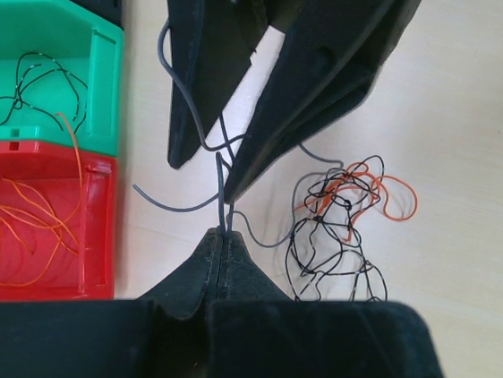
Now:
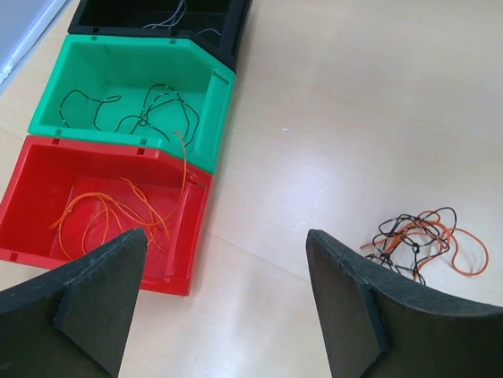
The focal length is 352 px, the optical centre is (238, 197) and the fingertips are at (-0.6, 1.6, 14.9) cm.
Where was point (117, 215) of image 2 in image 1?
[9, 222]
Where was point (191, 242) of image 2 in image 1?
[103, 241]
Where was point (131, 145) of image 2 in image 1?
[0, 140]
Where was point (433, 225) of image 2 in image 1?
[362, 176]
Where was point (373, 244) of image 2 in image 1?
[305, 205]
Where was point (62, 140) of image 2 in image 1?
out of view
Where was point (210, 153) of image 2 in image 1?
[108, 132]
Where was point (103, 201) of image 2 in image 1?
out of view
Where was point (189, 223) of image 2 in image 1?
[97, 219]
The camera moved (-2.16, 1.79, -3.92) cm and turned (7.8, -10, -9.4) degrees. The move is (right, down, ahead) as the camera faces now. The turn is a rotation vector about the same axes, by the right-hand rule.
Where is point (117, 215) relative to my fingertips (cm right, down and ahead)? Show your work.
In image 1: (9, 222)
Lens distortion: small
Without the rotation = (9, 222) rotated by (-7.8, 10, 9.4) degrees = (81, 236)
Parallax in x = 81 - 117 = -36 px
Pixels from centre = 81 - 238 = -157 px
Depth = (focal length * move right - pixels from centre * move ahead) / parallax = (352 * (-2.16) - (-157) * (-3.92)) / (-36) = (-760.32 - 615.44) / (-36) = -1375.76 / (-36) = 38.2 cm
Right of the camera = (x - centre x) * depth / focal length = (117 - 238) * 38.2 / 352 = -13.1 cm
Down from the camera = (y - centre y) * depth / focal length = (215 - 197) * 38.2 / 352 = 2.0 cm
Offset = (right, down, depth) - fingertips = (-13.1, 2.0, 38.2) - (-0.6, 1.6, 14.9) = (-12.5, 0.4, 23.3) cm
Between the fingers? no
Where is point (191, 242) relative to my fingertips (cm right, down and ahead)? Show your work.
In image 1: (103, 241)
Lens distortion: small
Without the rotation = (103, 241) rotated by (-7.8, 10, 9.4) degrees = (158, 270)
Parallax in x = 158 - 191 = -33 px
Pixels from centre = 158 - 238 = -80 px
Depth = (focal length * move right - pixels from centre * move ahead) / parallax = (352 * (-2.16) - (-80) * (-3.92)) / (-33) = (-760.32 - 313.6) / (-33) = -1073.92 / (-33) = 32.5 cm
Right of the camera = (x - centre x) * depth / focal length = (191 - 238) * 32.5 / 352 = -4.3 cm
Down from the camera = (y - centre y) * depth / focal length = (242 - 197) * 32.5 / 352 = 4.2 cm
Offset = (right, down, depth) - fingertips = (-4.3, 4.2, 32.5) - (-0.6, 1.6, 14.9) = (-3.7, 2.6, 17.6) cm
Between the fingers? no
